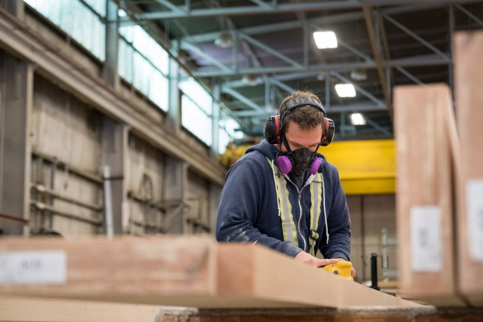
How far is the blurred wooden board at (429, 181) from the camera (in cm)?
104.1
